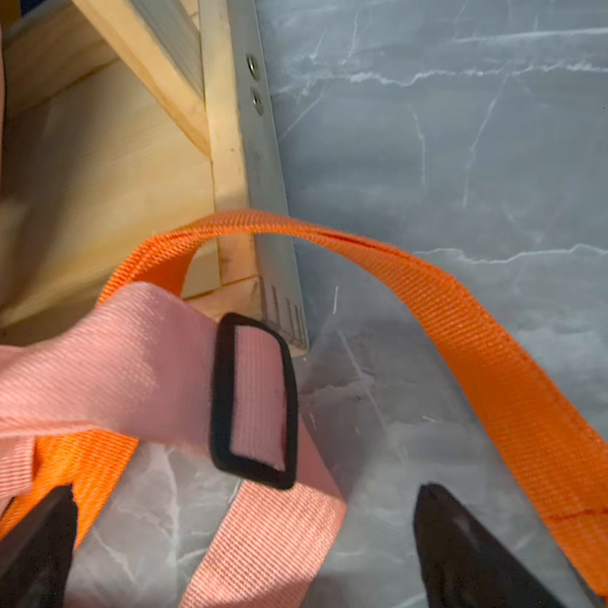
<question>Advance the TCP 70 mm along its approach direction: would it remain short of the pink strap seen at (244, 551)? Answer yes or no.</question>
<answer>no</answer>
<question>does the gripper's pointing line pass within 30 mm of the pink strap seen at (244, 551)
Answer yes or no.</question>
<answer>no</answer>
